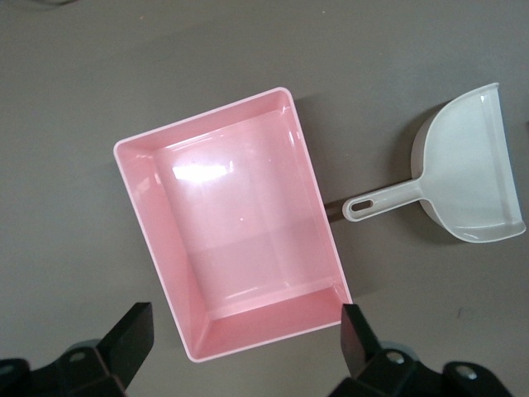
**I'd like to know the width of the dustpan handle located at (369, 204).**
3.1 centimetres

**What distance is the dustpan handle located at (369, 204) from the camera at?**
45.9 centimetres

